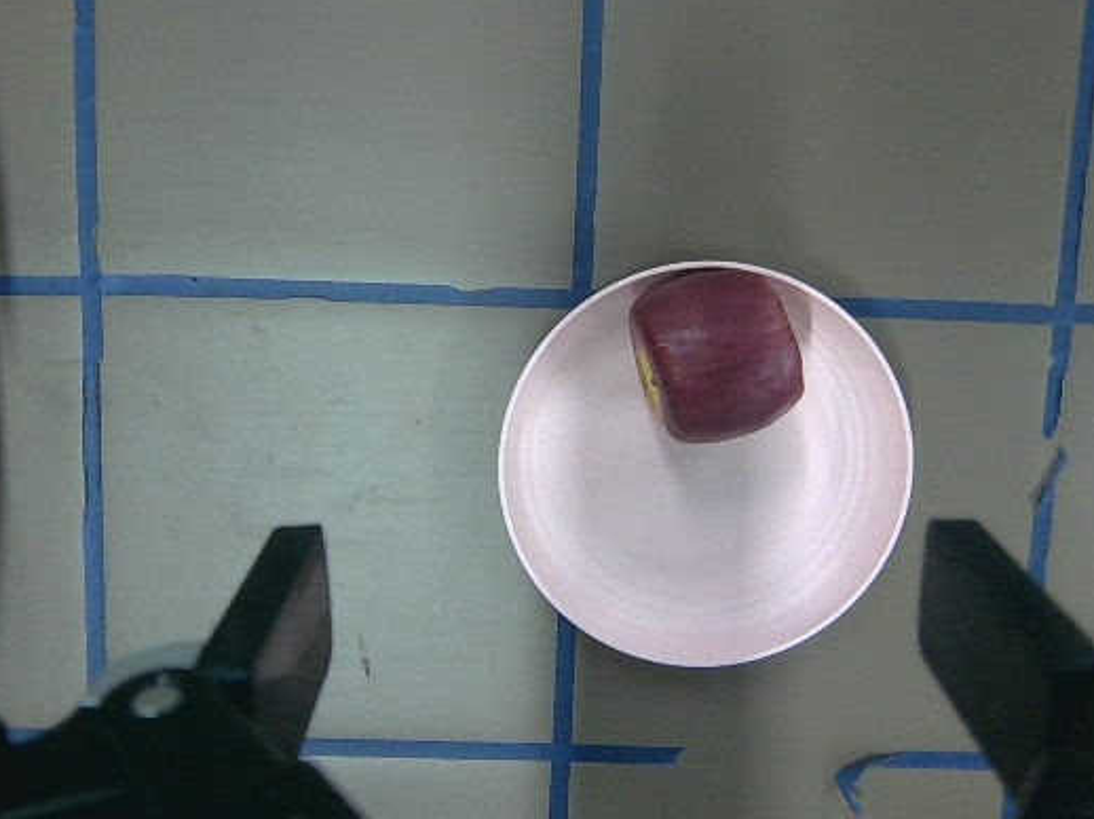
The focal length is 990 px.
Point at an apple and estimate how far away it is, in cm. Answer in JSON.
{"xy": [714, 343], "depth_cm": 41.6}
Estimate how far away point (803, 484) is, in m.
0.50
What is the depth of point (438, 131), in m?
0.48
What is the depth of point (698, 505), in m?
0.50
